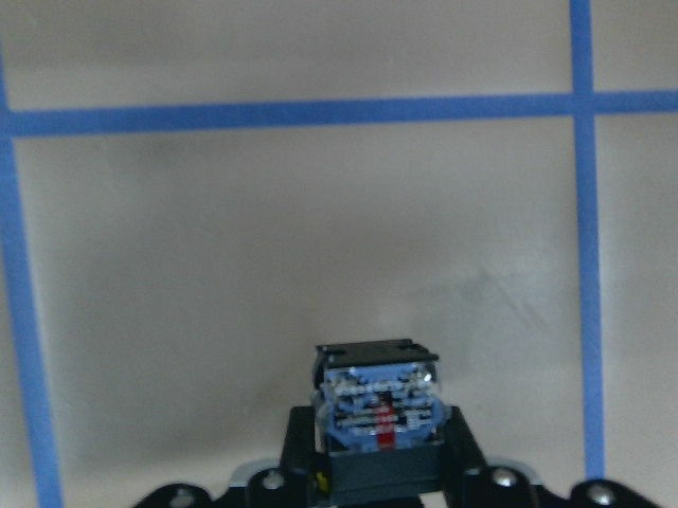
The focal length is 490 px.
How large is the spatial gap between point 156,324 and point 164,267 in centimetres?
2.3

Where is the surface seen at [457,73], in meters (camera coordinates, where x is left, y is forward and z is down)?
(-0.048, 0.206, -0.076)

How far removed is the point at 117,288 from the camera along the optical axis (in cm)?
19.2

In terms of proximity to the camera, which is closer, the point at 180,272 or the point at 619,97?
the point at 180,272

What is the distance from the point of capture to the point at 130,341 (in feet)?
0.637

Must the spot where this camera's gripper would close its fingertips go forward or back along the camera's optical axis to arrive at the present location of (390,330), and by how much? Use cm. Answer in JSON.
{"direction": "forward", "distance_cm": 4.9}

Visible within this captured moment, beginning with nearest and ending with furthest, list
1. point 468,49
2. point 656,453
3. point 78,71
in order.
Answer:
point 78,71
point 468,49
point 656,453

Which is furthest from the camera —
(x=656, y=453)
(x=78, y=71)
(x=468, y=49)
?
(x=656, y=453)

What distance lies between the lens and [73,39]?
184mm

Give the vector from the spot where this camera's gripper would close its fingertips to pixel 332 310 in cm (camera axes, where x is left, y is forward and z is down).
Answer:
(1.7, 4.4, -3.5)

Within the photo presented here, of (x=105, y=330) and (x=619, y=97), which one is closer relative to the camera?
(x=105, y=330)

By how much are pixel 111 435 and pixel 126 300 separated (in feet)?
0.181

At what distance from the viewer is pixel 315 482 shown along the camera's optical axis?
5.14 inches

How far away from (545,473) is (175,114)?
224 millimetres

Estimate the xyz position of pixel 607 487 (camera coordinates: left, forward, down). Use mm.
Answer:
(-56, 104, 50)

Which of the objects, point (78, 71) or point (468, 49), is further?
point (468, 49)

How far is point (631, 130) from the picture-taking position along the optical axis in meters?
0.219

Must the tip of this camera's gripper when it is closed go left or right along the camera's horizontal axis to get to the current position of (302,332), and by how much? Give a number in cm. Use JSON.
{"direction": "left", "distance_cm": 2.9}

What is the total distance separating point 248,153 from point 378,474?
127 millimetres

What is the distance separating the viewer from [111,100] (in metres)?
0.187

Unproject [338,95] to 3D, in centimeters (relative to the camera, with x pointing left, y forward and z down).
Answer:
(0.2, 20.0, -6.4)

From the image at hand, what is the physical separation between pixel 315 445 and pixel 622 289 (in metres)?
0.165

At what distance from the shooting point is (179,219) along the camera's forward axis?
0.194 m

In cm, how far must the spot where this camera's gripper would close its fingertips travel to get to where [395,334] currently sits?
5.6

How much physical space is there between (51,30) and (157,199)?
0.240 ft

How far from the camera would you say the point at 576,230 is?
21.9cm

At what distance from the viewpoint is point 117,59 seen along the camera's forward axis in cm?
18.7
